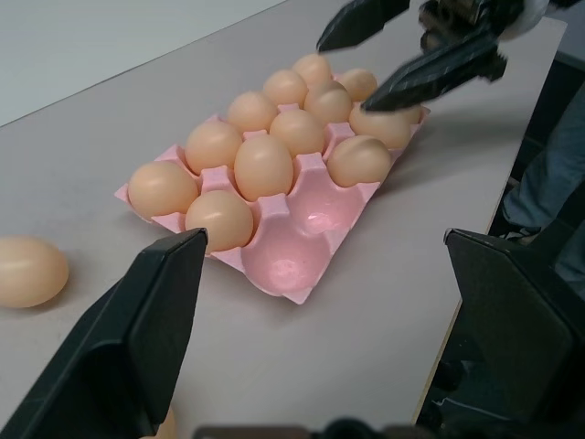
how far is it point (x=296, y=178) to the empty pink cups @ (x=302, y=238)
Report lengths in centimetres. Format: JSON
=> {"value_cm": 4.4}
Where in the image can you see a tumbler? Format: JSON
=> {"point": null}
